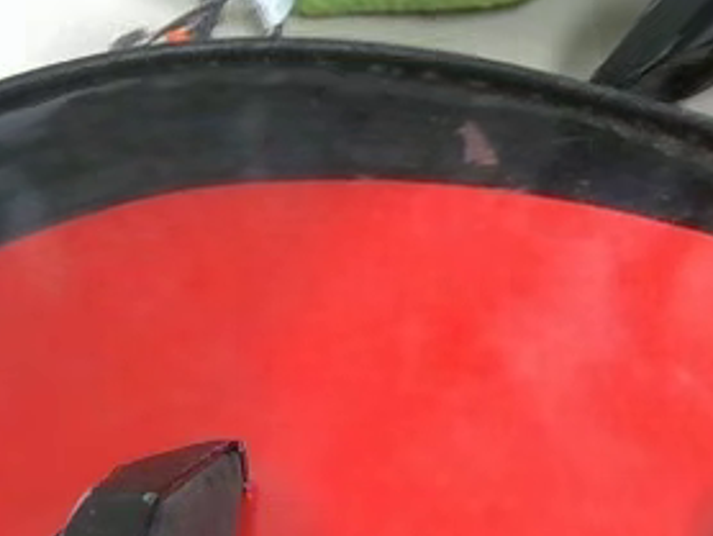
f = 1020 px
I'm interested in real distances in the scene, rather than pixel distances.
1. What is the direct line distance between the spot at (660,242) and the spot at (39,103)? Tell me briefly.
approx 8.3 cm
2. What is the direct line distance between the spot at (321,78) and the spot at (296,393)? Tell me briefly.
approx 4.8 cm
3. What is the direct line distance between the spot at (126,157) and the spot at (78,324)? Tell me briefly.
approx 2.6 cm
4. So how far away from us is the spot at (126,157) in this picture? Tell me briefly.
About 13.9 cm from the camera.
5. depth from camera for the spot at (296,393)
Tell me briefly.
Approximately 11.5 cm.
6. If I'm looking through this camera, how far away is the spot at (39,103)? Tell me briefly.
Roughly 14.0 cm from the viewpoint.
